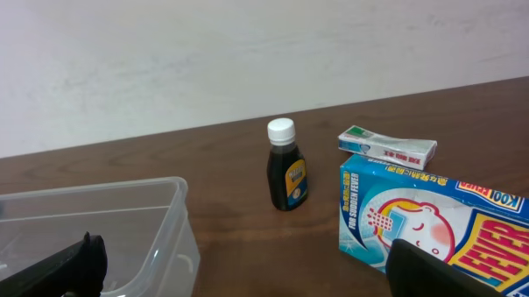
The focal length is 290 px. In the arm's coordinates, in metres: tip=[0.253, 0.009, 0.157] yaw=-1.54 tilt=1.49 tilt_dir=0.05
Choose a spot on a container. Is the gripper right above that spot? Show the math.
Container: pixel (25, 224)
Where the gripper would land: below the image
Gap right in the image: about -0.288 m
Gap up in the image: about 0.182 m
Image right, in the arm's axes = (cos(yaw), sin(yaw)) = (cos(-1.54), sin(-1.54)) = (0.031, -1.000)
Image up, in the arm's axes = (-sin(yaw), cos(yaw)) = (1.000, 0.031)
Move = gap right * image right + gap up * image up = -0.288 * (0.031, -1.000) + 0.182 * (1.000, 0.031) = (0.173, 0.294) m
Target = tip + move = (0.253, 0.009) + (0.173, 0.294) = (0.426, 0.303) m
Length of the move = sqrt(0.173^2 + 0.294^2) = 0.341 m
Lined up (within 0.02 m)? 0.341 >= 0.02, so no
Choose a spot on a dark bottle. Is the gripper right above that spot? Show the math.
Dark bottle: pixel (286, 170)
Where the gripper would land: below the image
Gap right in the image: about 0.022 m
Gap up in the image: about 0.210 m
Image right, in the arm's axes = (cos(yaw), sin(yaw)) = (cos(-1.54), sin(-1.54)) = (0.031, -1.000)
Image up, in the arm's axes = (-sin(yaw), cos(yaw)) = (1.000, 0.031)
Move = gap right * image right + gap up * image up = 0.022 * (0.031, -1.000) + 0.210 * (1.000, 0.031) = (0.211, -0.015) m
Target = tip + move = (0.253, 0.009) + (0.211, -0.015) = (0.464, -0.006) m
Length of the move = sqrt(0.211^2 + (-0.015)^2) = 0.212 m
Lined up (within 0.02 m)? 0.212 >= 0.02, so no
